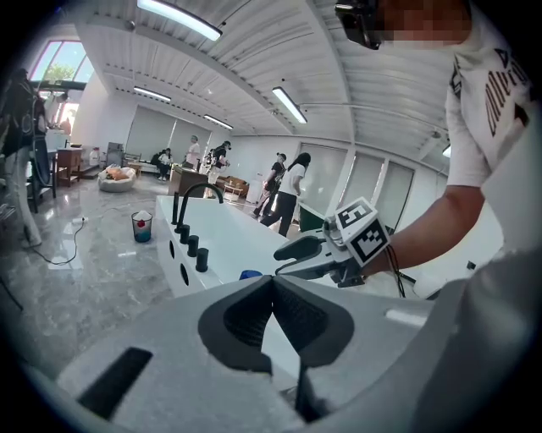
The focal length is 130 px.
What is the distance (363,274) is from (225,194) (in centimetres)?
415.4

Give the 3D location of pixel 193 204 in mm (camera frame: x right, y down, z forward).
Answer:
(-794, -104, 1186)

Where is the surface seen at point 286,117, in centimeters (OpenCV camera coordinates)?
(44.0, -282.9, 317.4)

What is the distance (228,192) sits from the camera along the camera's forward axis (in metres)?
4.151

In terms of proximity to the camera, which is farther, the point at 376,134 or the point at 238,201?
the point at 238,201

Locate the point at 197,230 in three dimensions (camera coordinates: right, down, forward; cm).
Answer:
(-76.3, 16.7, 121.4)

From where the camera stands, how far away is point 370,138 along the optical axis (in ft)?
8.356

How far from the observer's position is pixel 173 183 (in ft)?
6.664

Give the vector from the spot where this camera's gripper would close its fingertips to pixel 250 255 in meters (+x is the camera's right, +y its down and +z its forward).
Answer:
(-0.199, 0.321, 1.002)

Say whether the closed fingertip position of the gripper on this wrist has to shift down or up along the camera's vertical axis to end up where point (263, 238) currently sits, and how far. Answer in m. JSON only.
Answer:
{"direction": "down", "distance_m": 0.158}

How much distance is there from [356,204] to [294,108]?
9.681 ft

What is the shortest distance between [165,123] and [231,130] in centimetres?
276.6

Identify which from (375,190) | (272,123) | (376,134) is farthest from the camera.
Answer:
(272,123)

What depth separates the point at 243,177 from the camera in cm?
502.1

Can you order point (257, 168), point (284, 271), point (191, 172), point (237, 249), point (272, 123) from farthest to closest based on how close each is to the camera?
point (257, 168)
point (272, 123)
point (191, 172)
point (237, 249)
point (284, 271)

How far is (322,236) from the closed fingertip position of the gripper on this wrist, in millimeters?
156

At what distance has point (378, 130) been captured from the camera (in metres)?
2.112

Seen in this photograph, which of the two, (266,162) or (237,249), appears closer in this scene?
(237,249)

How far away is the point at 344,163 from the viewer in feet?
10.569

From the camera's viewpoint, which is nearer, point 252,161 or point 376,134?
point 376,134

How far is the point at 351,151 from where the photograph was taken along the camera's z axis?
3056 millimetres

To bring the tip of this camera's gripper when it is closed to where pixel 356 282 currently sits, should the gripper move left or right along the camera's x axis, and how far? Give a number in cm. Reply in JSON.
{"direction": "right", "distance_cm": 16.1}

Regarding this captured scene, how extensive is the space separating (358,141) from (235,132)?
472.0 centimetres

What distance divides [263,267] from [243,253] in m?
0.244

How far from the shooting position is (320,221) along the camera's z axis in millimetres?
2868

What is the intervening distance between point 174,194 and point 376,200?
393.7 centimetres

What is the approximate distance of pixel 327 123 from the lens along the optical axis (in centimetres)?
281.1
